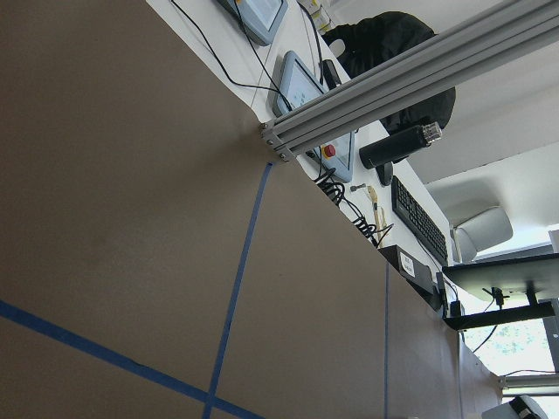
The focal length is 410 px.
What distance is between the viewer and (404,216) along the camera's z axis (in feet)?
4.325

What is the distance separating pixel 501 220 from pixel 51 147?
2.593 meters

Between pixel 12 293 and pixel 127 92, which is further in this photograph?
pixel 127 92

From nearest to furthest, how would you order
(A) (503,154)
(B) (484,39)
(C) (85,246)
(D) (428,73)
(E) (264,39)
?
1. (C) (85,246)
2. (B) (484,39)
3. (D) (428,73)
4. (E) (264,39)
5. (A) (503,154)

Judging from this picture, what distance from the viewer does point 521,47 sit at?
0.455 m

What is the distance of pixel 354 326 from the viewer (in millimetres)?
692

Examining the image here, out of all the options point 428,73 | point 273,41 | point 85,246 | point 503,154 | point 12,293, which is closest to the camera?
point 12,293

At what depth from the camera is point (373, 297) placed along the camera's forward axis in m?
0.779

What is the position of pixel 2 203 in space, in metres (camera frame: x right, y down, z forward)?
(-0.218, -0.006, 0.317)

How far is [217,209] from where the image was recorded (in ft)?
1.664

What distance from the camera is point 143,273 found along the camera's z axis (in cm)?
40.0

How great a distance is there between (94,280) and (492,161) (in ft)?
7.600

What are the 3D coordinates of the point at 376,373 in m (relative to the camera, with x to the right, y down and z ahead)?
(0.169, 0.281, 0.706)

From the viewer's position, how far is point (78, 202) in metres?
0.367

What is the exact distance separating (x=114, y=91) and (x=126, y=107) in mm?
20

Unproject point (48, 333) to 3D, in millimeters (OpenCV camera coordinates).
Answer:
(-181, 96, 317)

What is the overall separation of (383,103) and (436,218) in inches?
48.93

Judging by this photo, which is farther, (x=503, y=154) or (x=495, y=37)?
(x=503, y=154)

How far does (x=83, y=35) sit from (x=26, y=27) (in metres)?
0.058

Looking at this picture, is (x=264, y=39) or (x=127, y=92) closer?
(x=127, y=92)

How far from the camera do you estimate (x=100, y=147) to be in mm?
402

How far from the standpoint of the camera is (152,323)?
391mm

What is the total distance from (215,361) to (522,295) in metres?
1.106
